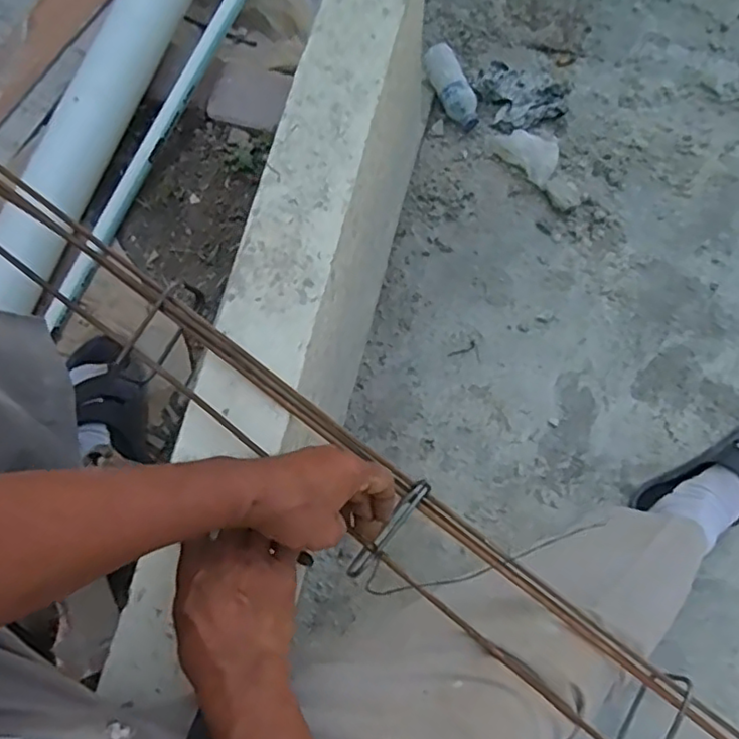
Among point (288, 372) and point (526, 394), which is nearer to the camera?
point (288, 372)

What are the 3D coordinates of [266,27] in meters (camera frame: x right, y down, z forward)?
(-0.188, -0.624, 1.144)

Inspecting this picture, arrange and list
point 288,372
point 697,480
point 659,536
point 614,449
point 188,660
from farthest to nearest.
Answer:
1. point 614,449
2. point 697,480
3. point 659,536
4. point 288,372
5. point 188,660

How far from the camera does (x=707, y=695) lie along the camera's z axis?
913mm

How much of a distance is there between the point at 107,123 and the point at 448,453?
2.285 feet

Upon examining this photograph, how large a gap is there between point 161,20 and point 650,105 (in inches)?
35.47

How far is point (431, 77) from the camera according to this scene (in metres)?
1.137

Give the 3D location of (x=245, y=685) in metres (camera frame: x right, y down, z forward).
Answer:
(-0.082, 0.208, 0.414)

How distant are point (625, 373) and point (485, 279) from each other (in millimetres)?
276

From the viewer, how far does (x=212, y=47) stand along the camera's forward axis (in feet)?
2.988

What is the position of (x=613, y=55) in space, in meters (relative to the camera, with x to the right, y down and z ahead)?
(0.477, -0.613, 1.224)

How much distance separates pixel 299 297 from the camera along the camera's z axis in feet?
1.992

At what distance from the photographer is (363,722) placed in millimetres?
486

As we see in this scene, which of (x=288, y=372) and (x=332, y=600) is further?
(x=332, y=600)

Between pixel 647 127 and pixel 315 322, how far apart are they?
924 millimetres

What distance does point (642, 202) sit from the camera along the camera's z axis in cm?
109.8

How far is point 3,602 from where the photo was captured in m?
0.327

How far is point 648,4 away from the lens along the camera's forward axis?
123.8 cm

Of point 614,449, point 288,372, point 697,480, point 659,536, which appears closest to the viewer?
point 288,372

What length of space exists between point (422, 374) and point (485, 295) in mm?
175

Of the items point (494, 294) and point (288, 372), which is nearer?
point (288, 372)

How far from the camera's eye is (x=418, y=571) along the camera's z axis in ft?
3.078

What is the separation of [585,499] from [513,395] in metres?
0.194
